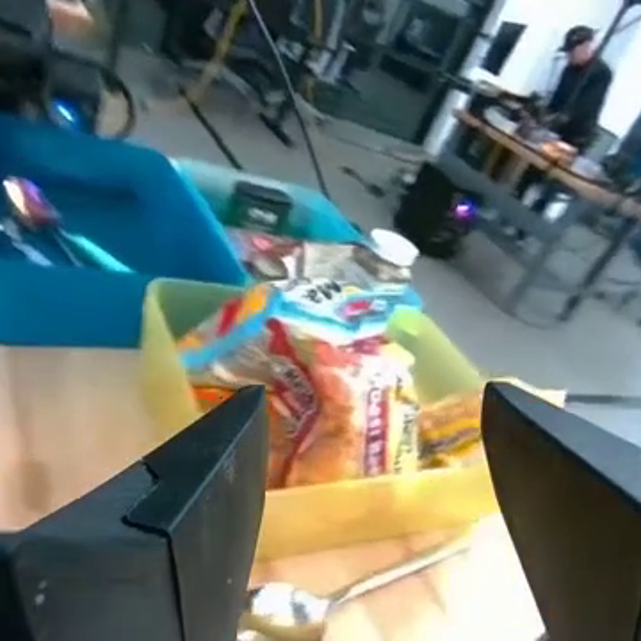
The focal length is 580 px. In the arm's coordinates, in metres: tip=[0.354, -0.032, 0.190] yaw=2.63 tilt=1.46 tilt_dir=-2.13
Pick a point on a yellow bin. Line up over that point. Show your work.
Yellow bin: at (300, 497)
Where the gripper would land: below the image
Gap right in the image ≈ 0.026 m
Gap up in the image ≈ 0.126 m
Image right, in the arm's axes = (cos(yaw), sin(yaw)) = (cos(2.63), sin(2.63)) = (-0.872, 0.490)
Image up, in the arm's axes = (-sin(yaw), cos(yaw)) = (-0.490, -0.872)
Move = gap right × image right + gap up × image up = 0.026 × (-0.872, 0.490) + 0.126 × (-0.490, -0.872) = (-0.084, -0.097) m
New position = tip + move = (0.354, -0.032) + (-0.084, -0.097) = (0.270, -0.129) m
Length of the move = √((-0.084)² + (-0.097)²) = 0.128 m
Already lined up (within 0.02 m)? 0.128 ≥ 0.02, so no
